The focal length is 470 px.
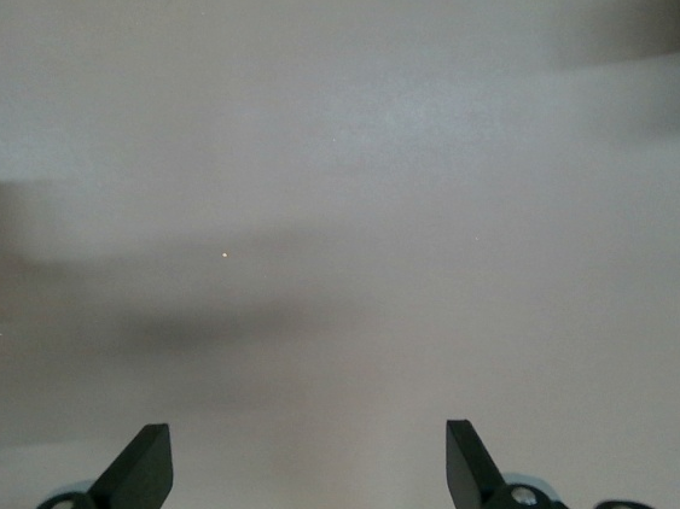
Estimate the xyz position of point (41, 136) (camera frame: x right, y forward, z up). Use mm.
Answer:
(-352, 547, 139)

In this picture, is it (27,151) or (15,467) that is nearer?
(27,151)

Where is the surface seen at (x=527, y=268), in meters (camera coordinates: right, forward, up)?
(0.230, 0.574, -0.017)

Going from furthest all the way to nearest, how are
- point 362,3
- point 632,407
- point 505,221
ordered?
point 632,407 > point 505,221 > point 362,3

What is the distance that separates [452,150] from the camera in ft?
1.80

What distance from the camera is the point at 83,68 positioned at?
53.3cm

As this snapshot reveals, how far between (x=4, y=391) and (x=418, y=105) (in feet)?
2.11

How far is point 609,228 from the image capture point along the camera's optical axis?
0.56 meters

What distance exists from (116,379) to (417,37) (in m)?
0.56

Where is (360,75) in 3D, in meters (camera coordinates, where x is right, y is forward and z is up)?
(0.023, 0.533, 0.204)

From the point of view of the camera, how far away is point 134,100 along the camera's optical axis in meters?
0.54

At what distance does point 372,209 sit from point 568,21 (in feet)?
0.99

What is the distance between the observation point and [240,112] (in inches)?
21.31

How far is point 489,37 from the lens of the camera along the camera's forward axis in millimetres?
525

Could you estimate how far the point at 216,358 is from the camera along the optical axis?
59.8 centimetres

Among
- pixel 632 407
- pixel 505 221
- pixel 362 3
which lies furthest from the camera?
pixel 632 407

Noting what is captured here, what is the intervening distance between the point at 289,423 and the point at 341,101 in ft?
1.35

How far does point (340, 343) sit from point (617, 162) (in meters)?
0.40

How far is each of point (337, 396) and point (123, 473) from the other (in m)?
0.51

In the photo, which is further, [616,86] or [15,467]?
[15,467]

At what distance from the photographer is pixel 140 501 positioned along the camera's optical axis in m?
0.12

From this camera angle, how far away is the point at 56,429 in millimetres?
618

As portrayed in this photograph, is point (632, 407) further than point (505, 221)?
Yes
